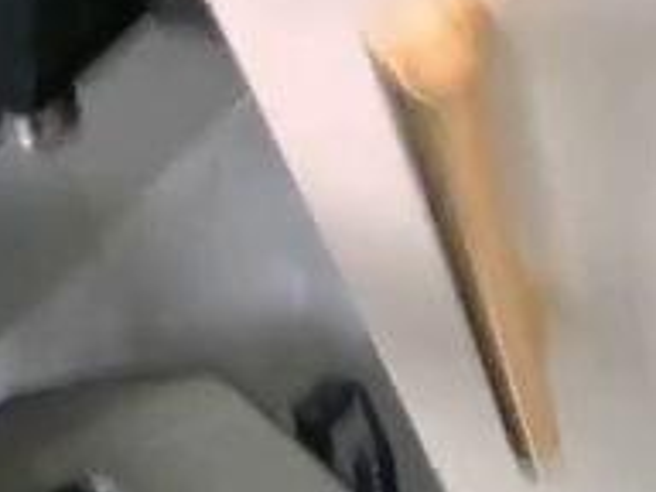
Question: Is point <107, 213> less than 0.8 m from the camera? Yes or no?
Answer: no

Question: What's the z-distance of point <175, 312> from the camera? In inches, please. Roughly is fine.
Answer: 38 in

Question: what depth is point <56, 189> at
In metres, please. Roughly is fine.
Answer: 0.96 m

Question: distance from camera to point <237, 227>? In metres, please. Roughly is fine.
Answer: 1.00 m

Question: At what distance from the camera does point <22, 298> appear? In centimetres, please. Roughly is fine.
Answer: 100 cm

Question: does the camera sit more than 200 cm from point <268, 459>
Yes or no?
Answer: no

